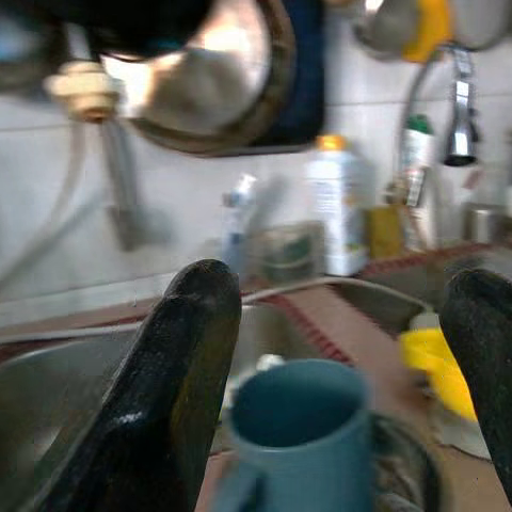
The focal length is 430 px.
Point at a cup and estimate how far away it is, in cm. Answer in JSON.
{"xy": [282, 468], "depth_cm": 21.0}
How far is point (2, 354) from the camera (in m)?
0.557
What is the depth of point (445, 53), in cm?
64.2
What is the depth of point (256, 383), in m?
0.270
